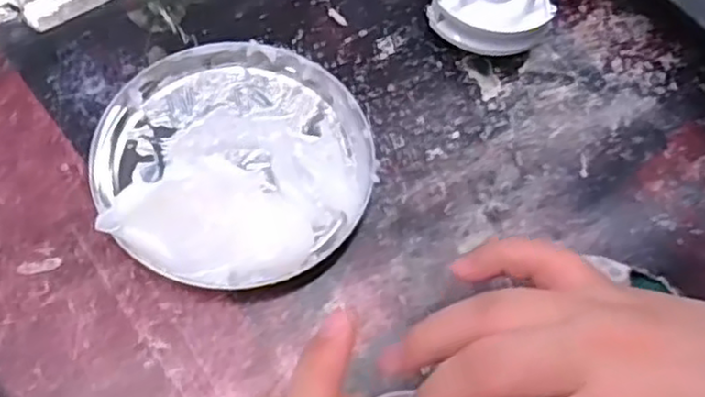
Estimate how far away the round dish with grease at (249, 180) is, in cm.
32.7
